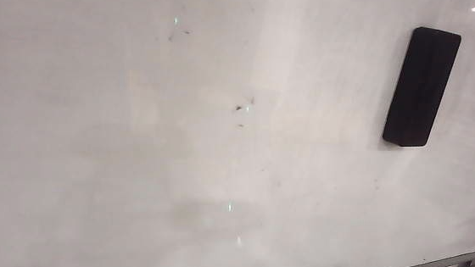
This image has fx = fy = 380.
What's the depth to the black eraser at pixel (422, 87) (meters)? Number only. 0.411
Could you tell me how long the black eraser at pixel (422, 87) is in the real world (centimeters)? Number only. 12.3
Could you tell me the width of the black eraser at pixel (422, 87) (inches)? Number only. 2.1
